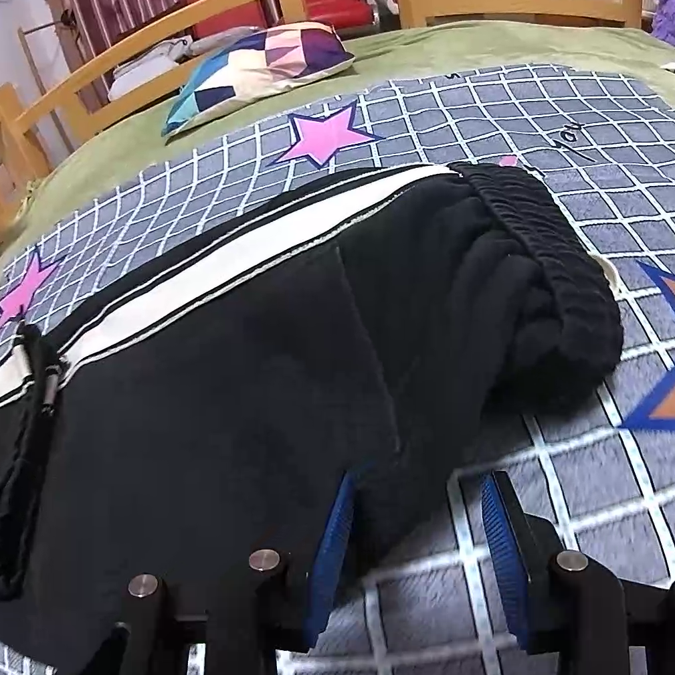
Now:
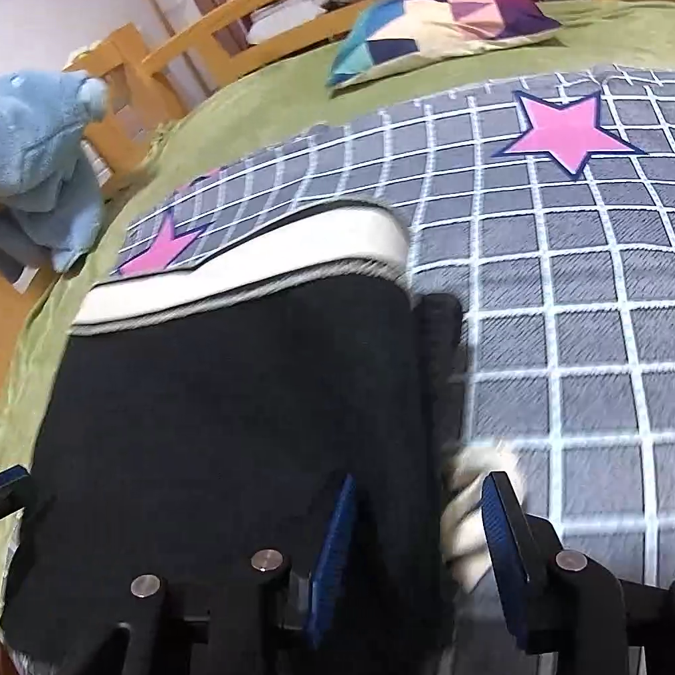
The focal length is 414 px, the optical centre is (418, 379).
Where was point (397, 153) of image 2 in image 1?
[201, 178]
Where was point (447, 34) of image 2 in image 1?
[259, 78]
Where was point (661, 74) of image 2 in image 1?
[427, 79]
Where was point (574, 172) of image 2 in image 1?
[322, 163]
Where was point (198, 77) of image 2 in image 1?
[63, 135]
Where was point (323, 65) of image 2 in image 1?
[162, 117]
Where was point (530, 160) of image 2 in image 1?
[292, 163]
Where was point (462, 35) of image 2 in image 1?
[271, 77]
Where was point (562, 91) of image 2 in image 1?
[326, 107]
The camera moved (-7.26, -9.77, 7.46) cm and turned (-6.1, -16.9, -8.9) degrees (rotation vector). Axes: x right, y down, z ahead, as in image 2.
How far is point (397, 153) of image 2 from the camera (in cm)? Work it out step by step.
Same point in image 1: (201, 178)
Lens distortion: too large to triangulate
Depth: about 34.8 cm
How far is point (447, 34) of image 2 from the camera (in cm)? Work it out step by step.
Same point in image 1: (259, 78)
Lens distortion: too large to triangulate
Depth: about 45.0 cm
